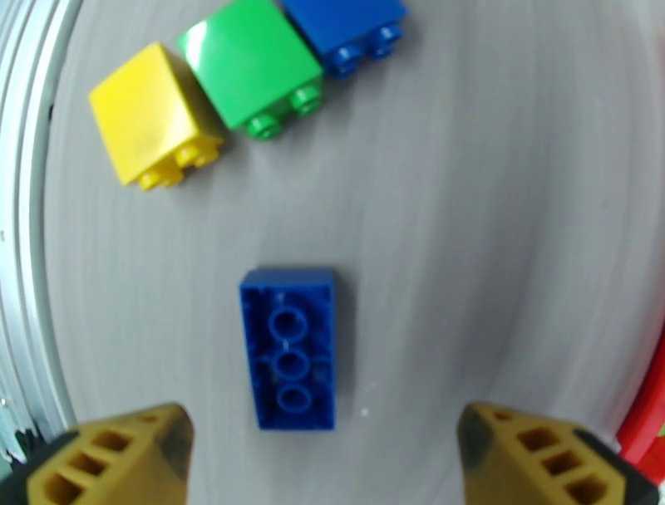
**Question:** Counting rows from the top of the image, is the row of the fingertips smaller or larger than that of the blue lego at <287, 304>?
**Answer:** The row number is larger for the fingertips.

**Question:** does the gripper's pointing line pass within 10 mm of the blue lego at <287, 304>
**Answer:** no

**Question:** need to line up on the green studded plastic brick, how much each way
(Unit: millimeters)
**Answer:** Lining the jaws up with the green studded plastic brick requires a translation of 24 mm to the left and 91 mm up.

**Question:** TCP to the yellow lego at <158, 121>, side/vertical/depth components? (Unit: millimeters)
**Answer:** Reaching the yellow lego at <158, 121> means the fingers travel 56 mm to the left, 79 mm up and 44 mm forward.

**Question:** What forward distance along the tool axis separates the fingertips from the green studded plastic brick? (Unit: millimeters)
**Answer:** The green studded plastic brick lies ahead of the gripper tips, along the gripper axis, by 47 mm.

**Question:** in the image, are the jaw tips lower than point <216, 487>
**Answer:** No.

